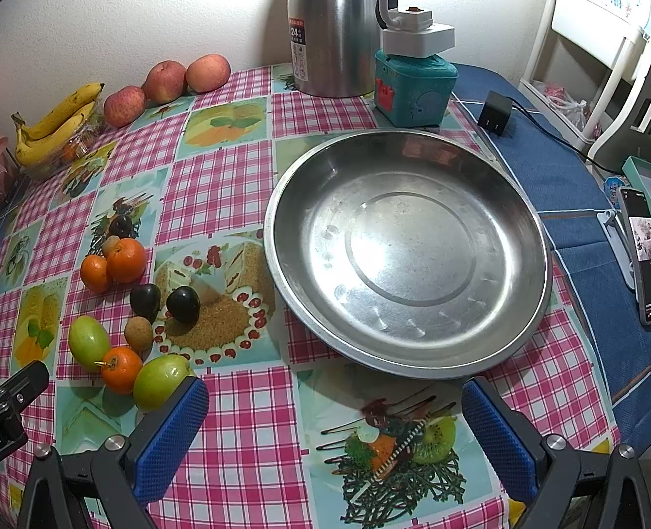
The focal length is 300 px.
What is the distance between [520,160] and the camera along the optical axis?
0.30m

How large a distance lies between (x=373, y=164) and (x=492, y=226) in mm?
128

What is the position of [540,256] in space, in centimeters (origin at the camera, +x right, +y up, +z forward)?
(17.8, 1.1, 20.1)

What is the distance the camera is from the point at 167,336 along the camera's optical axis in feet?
0.69

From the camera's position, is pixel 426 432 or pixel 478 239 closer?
pixel 426 432

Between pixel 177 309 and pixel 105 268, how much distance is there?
0.317 ft

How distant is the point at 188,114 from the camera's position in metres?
0.37

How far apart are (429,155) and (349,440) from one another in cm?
26.3

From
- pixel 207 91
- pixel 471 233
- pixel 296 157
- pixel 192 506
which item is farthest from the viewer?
pixel 207 91

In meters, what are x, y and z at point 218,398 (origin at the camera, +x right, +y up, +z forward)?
(-0.076, -0.093, 0.185)

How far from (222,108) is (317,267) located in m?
0.30

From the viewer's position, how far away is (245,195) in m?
0.28

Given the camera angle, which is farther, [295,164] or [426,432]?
[295,164]

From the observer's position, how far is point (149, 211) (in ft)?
0.91

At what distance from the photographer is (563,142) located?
33.0 centimetres

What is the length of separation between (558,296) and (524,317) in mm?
77

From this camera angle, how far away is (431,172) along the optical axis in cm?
27.7

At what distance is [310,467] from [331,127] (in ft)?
1.10

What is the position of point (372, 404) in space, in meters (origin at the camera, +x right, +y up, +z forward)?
(0.031, -0.090, 0.176)

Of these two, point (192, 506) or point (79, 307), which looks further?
point (79, 307)

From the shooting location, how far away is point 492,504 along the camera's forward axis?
0.401 ft

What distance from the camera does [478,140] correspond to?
0.32m

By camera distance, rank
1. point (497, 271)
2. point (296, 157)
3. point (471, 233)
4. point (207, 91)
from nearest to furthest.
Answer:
point (497, 271) → point (471, 233) → point (296, 157) → point (207, 91)
